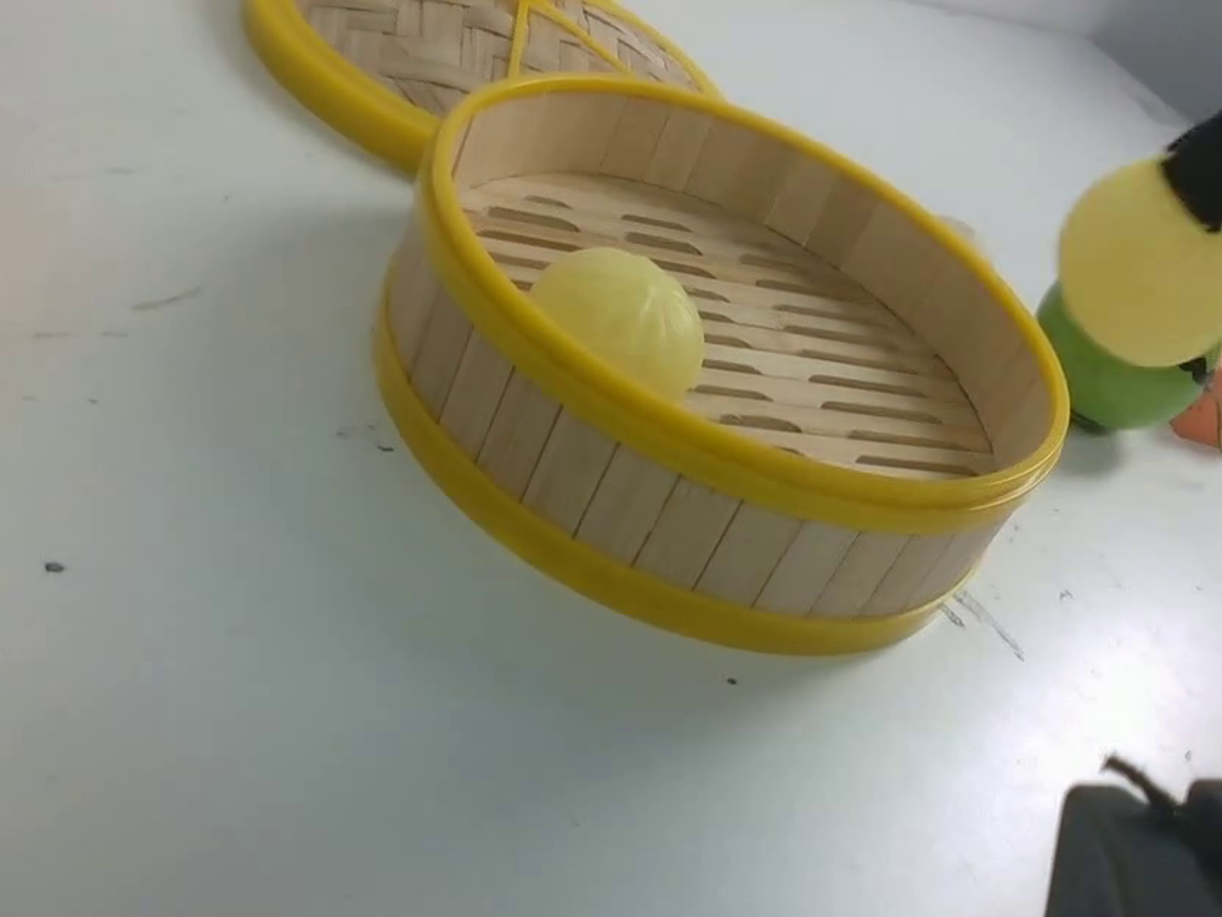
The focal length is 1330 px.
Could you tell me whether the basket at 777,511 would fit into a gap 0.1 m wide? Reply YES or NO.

NO.

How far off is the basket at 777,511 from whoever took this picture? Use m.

0.352

